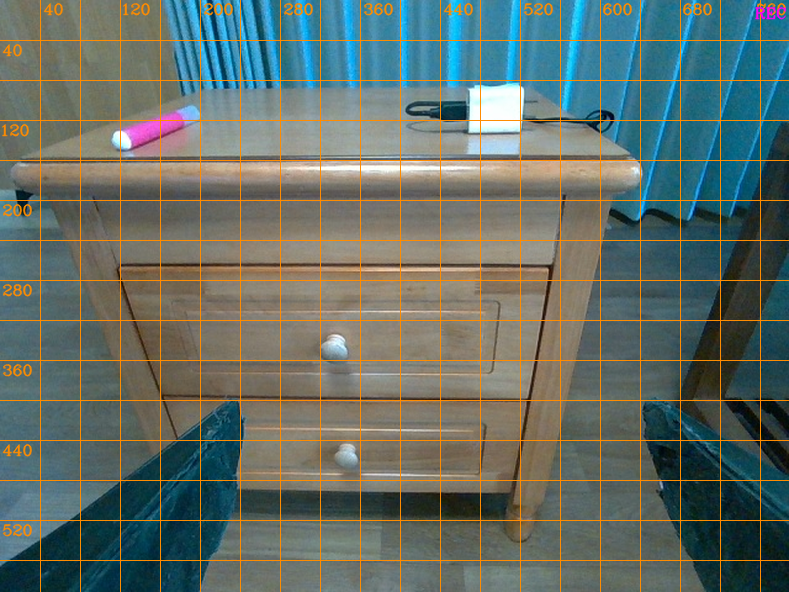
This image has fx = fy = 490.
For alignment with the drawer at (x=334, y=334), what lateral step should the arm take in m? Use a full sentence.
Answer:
Centering the tool tip on the drawer at (x=334, y=334) calls for a sideways translation of 0.064 metres to the left.
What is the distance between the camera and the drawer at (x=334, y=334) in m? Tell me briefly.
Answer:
The depth at the drawer at (x=334, y=334) is 0.447 metres.
